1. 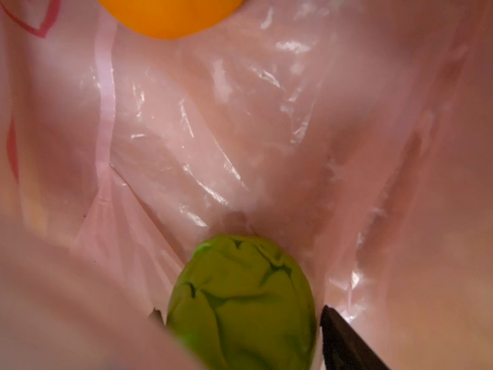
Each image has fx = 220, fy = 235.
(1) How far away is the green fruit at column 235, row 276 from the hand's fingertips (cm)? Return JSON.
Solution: {"result_cm": 2.0}
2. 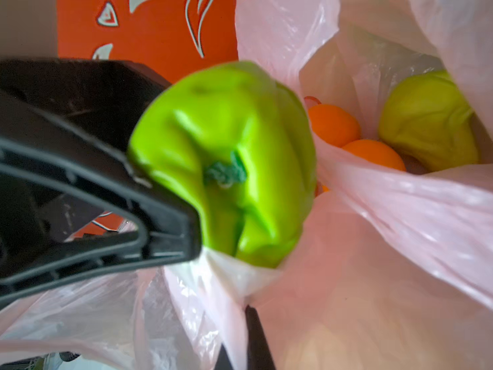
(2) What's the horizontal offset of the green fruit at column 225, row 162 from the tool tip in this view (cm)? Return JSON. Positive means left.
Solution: {"left_cm": 0.4}
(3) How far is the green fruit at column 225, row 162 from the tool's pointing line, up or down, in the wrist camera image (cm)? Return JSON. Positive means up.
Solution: {"up_cm": 6.4}
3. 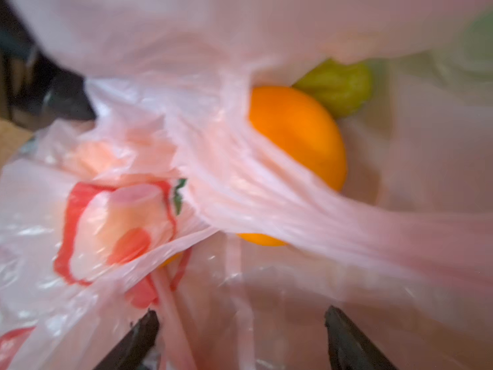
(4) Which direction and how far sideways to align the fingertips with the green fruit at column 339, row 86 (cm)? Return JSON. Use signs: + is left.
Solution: {"left_cm": -5.7}
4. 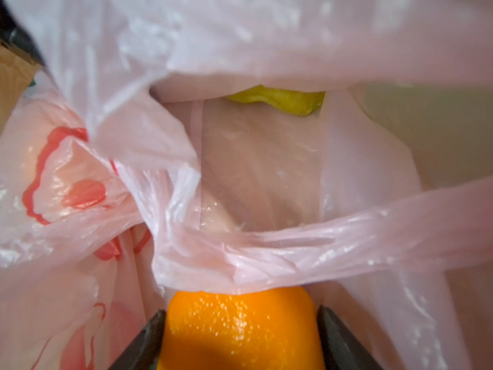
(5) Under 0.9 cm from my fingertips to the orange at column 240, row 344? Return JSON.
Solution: {"result": false}
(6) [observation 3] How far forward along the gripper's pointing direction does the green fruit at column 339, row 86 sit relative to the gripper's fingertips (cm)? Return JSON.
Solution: {"result_cm": 7.7}
